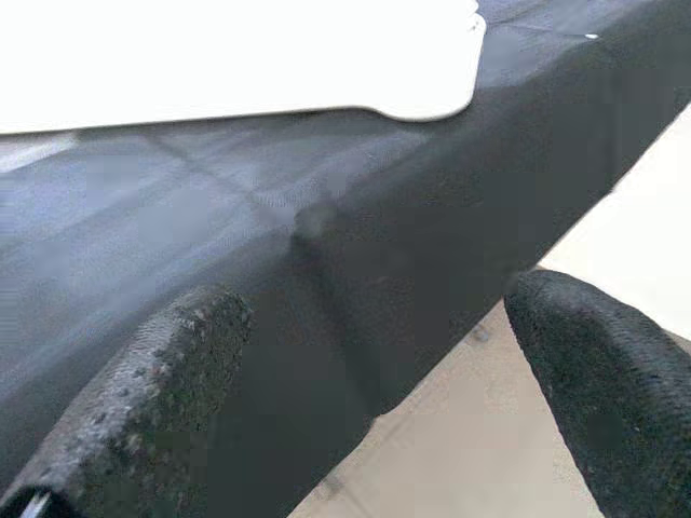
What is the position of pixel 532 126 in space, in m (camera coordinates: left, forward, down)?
(-0.103, 0.246, -0.074)

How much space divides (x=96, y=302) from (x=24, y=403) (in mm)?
38

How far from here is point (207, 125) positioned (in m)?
0.246

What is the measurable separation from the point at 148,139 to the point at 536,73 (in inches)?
8.73

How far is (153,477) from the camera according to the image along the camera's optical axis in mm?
61

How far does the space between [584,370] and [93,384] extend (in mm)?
78

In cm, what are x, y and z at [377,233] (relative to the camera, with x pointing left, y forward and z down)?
(-1.2, 19.6, -1.1)

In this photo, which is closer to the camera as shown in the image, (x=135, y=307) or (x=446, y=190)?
(x=135, y=307)

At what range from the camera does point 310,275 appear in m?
0.179

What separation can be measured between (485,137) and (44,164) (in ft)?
0.764

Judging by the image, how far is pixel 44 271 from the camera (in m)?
0.169

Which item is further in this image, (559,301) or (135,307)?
(135,307)

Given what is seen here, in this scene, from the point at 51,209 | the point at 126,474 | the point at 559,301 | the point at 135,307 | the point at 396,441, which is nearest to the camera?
the point at 126,474

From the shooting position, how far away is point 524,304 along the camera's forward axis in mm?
93

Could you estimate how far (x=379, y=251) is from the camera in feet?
0.647

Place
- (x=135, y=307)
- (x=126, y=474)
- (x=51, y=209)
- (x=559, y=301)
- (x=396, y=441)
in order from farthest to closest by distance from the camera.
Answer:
(x=396, y=441) → (x=51, y=209) → (x=135, y=307) → (x=559, y=301) → (x=126, y=474)

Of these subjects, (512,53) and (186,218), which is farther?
(512,53)

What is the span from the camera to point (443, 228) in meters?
0.218

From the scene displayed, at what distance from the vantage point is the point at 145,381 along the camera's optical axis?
0.062 metres

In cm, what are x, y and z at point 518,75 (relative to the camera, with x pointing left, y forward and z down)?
(-9.6, 24.7, -10.4)

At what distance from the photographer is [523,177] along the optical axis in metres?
0.249

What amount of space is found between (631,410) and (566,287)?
0.087ft

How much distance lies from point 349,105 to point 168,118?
0.337 ft
